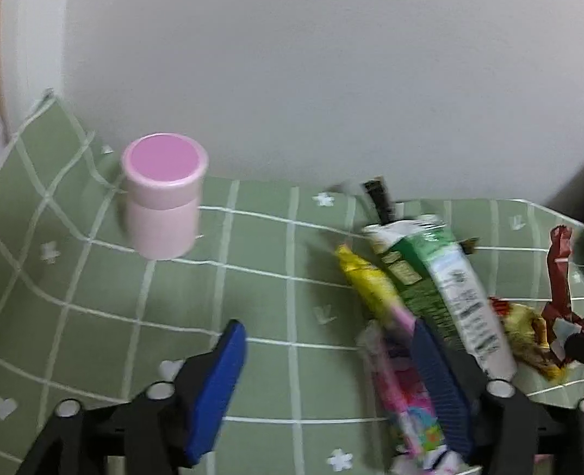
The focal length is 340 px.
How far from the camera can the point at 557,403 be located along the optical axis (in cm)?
22.0

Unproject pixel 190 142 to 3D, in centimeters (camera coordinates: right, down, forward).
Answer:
(-6.3, -5.8, 19.2)

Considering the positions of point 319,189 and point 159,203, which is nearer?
point 159,203

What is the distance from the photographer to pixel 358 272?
0.211m

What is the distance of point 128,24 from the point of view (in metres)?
0.166

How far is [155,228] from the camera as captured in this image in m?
0.189

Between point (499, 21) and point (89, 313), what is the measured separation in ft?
1.101

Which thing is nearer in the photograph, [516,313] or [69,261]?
[69,261]

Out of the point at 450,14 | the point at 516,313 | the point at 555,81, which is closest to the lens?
the point at 450,14

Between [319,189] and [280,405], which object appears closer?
[280,405]

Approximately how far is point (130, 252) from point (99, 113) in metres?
0.111

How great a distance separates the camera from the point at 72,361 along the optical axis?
14.9 centimetres

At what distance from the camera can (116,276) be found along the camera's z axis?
19.4 cm

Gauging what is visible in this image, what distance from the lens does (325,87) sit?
0.707ft

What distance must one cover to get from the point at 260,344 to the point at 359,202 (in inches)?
5.98

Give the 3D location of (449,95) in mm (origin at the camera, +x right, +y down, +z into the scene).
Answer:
(118, -110, 217)

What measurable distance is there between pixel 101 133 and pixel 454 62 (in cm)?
27.3

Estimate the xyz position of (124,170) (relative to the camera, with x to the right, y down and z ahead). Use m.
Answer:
(-0.094, -0.038, 0.166)

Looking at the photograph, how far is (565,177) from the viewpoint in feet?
0.901

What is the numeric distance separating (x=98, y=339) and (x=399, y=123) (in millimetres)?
256

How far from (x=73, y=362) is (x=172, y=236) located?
0.327 feet

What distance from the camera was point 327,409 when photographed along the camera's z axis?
18.0cm

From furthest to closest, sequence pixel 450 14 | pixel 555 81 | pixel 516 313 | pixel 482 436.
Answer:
pixel 516 313 > pixel 555 81 > pixel 450 14 > pixel 482 436
